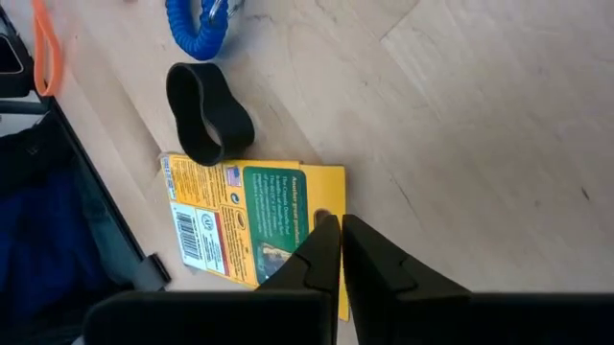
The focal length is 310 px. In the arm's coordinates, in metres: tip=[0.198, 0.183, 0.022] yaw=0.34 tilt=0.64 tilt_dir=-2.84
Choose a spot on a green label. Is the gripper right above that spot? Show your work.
Green label: at (275, 191)
Where the gripper would land: (364, 206)
Offset right in the image ≈ -0.039 m
Offset up in the image ≈ 0.001 m
Image right, in the arm's axes = (cos(yaw), sin(yaw)) = (cos(0.34), sin(0.34)) = (0.943, 0.333)
Image up, in the arm's axes = (-sin(yaw), cos(yaw)) = (-0.333, 0.943)
Move = offset right * image right + offset up * image up = -0.039 * (0.943, 0.333) + 0.001 * (-0.333, 0.943) = (-0.037, -0.012) m
Target = tip + move = (0.198, 0.183) + (-0.037, -0.012) = (0.161, 0.171) m
Length of the move = sqrt((-0.037)^2 + (-0.012)^2) = 0.039 m
Lined up (within 0.02 m)? 0.039 >= 0.02, so no
